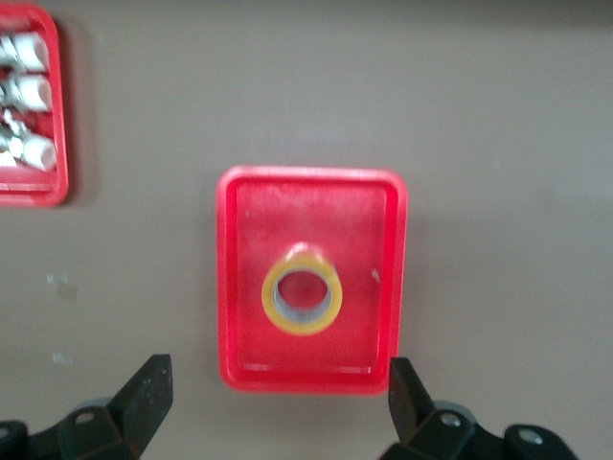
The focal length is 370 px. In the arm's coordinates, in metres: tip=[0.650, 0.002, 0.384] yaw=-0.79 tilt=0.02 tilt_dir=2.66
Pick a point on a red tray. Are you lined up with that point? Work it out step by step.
Red tray: at (339, 219)
Going straight down, the gripper lands at: (304, 239)
Gap right in the image ≈ 0.051 m
Gap up in the image ≈ 0.029 m
Image right, in the arm's axes = (cos(yaw), sin(yaw)) = (cos(-0.79), sin(-0.79)) = (0.704, -0.710)
Image up, in the arm's axes = (-sin(yaw), cos(yaw)) = (0.710, 0.704)
Move = gap right × image right + gap up × image up = 0.051 × (0.704, -0.710) + 0.029 × (0.710, 0.704) = (0.056, -0.016) m
Target = tip + move = (0.650, 0.002) + (0.056, -0.016) = (0.706, -0.014) m
Length of the move = √(0.056² + (-0.016)²) = 0.058 m
Lined up (within 0.02 m)? 0.058 ≥ 0.02, so no
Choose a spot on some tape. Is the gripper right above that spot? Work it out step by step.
Tape: at (294, 320)
Going straight down, the gripper lands at: (304, 239)
Gap right in the image ≈ -0.015 m
Gap up in the image ≈ -0.109 m
Image right, in the arm's axes = (cos(yaw), sin(yaw)) = (cos(-0.79), sin(-0.79)) = (0.704, -0.710)
Image up, in the arm's axes = (-sin(yaw), cos(yaw)) = (0.710, 0.704)
Move = gap right × image right + gap up × image up = -0.015 × (0.704, -0.710) + (-0.109) × (0.710, 0.704) = (-0.088, -0.066) m
Target = tip + move = (0.650, 0.002) + (-0.088, -0.066) = (0.562, -0.064) m
Length of the move = √((-0.088)² + (-0.066)²) = 0.110 m
Lined up (within 0.02 m)? 0.110 ≥ 0.02, so no
